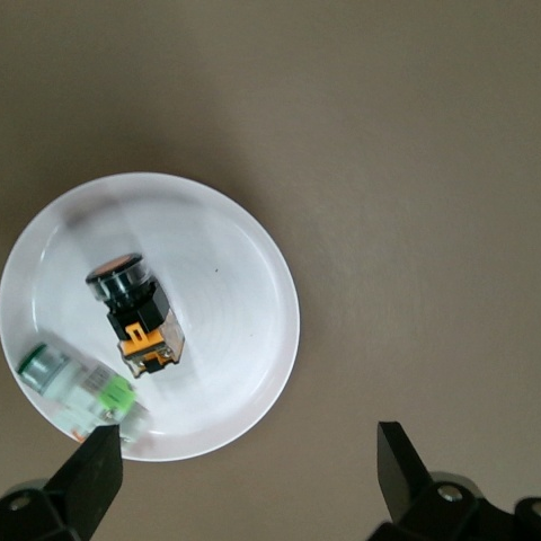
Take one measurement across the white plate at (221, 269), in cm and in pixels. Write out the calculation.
Actual size ≈ 18.5 cm
Opposite edges: (13, 247), (287, 380)
Apparent size = √((287 − 13)² + (380 − 247)²) = 305 px
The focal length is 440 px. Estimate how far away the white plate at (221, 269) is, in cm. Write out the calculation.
Distance = focal length × actual size ÷ apparent size = 440 × 18.5 ÷ 305 = 26.7 cm
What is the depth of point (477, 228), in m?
0.28
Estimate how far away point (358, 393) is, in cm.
30.2
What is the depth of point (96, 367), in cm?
27.9
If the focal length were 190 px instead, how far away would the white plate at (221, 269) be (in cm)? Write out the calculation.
Distance = focal length × actual size ÷ apparent size = 190 × 18.5 ÷ 305 = 11.5 cm
